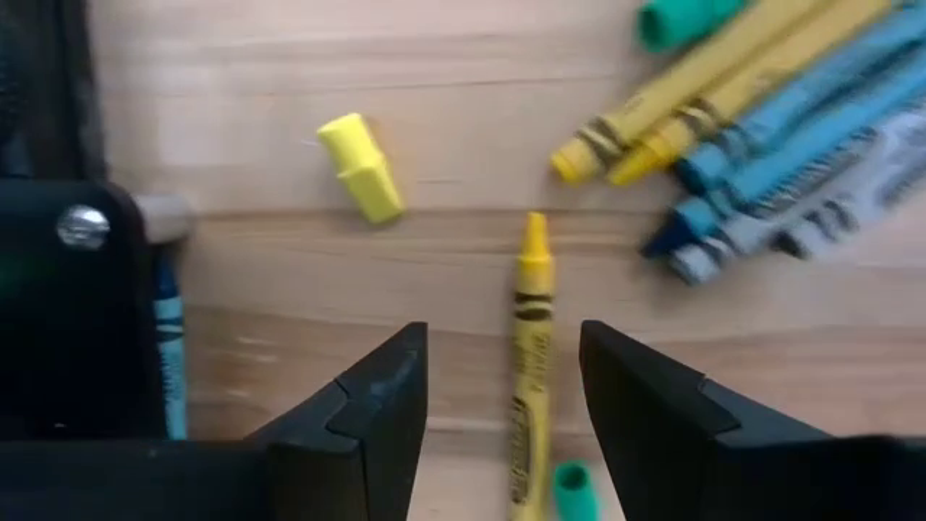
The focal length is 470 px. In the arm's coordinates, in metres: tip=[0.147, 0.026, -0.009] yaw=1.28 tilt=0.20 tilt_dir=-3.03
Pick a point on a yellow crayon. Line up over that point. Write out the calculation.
Yellow crayon: pixel (528, 368)
Going straight down, the gripper lands at: (509, 343)
Offset right in the image ~ 0.005 m
Offset up in the image ~ -0.006 m
Image right, in the arm's axes = (cos(yaw), sin(yaw)) = (cos(1.28), sin(1.28)) = (0.287, 0.958)
Image up, in the arm's axes = (-sin(yaw), cos(yaw)) = (-0.958, 0.287)
Move = offset right * image right + offset up * image up = 0.005 * (0.287, 0.958) + (-0.006) * (-0.958, 0.287) = (0.007, 0.003) m
Target = tip + move = (0.147, 0.026) + (0.007, 0.003) = (0.154, 0.029) m
Length of the move = sqrt(0.007**2 + 0.003**2) = 0.008 m
Already lined up (within 0.02 m)? 0.008 < 0.02, so yes
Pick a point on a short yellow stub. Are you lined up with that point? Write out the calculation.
Short yellow stub: pixel (362, 165)
Going straight down, the gripper lands at: (509, 343)
Offset right in the image ~ -0.033 m
Offset up in the image ~ 0.041 m
Image right, in the arm's axes = (cos(yaw), sin(yaw)) = (cos(1.28), sin(1.28)) = (0.287, 0.958)
Image up, in the arm's axes = (-sin(yaw), cos(yaw)) = (-0.958, 0.287)
Move = offset right * image right + offset up * image up = -0.033 * (0.287, 0.958) + 0.041 * (-0.958, 0.287) = (-0.049, -0.020) m
Target = tip + move = (0.147, 0.026) + (-0.049, -0.020) = (0.098, 0.006) m
Length of the move = sqrt((-0.049)**2 + (-0.020)**2) = 0.053 m
Lined up (within 0.02 m)? 0.053 >= 0.02, so no
